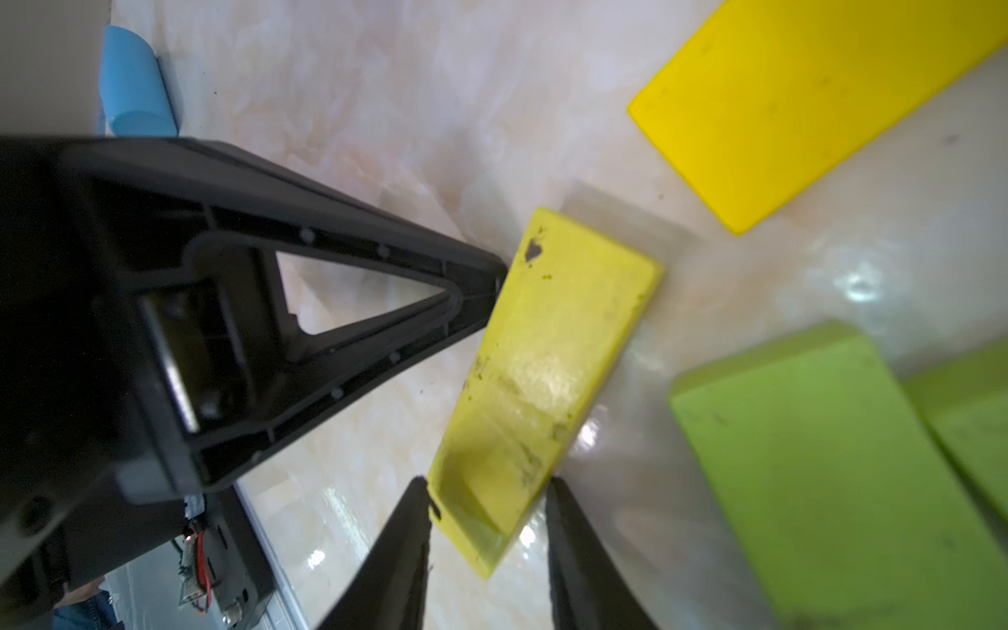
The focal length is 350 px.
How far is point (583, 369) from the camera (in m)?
0.073
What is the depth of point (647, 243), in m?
0.078
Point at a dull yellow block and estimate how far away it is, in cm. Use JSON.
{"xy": [551, 354], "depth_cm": 7.6}
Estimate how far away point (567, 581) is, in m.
0.071
